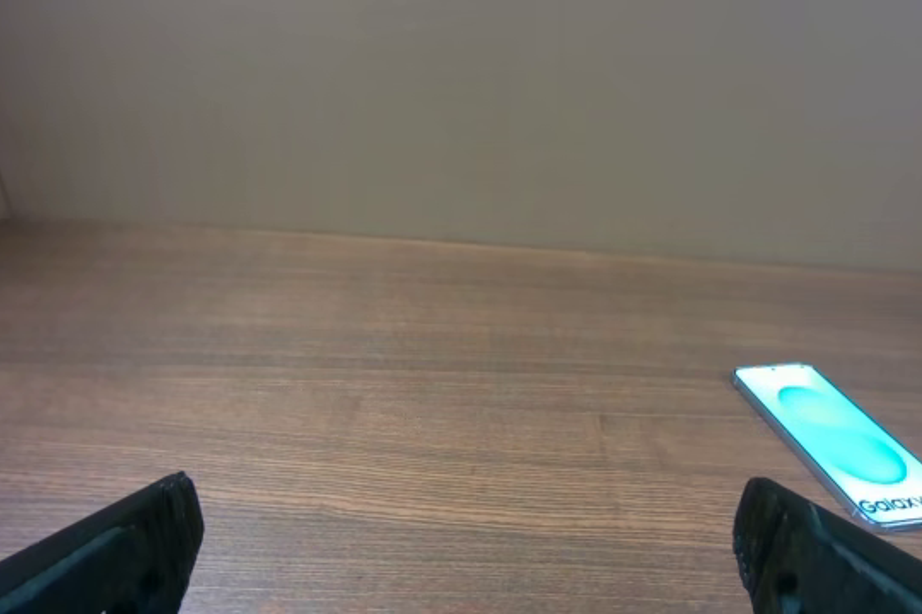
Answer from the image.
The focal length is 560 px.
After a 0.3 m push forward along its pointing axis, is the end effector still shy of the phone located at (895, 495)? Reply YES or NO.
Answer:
NO.
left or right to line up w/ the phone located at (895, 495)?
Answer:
Right.
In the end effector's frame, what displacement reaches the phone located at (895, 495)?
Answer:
0.245 m to the right, 0.167 m down and 0.169 m forward.
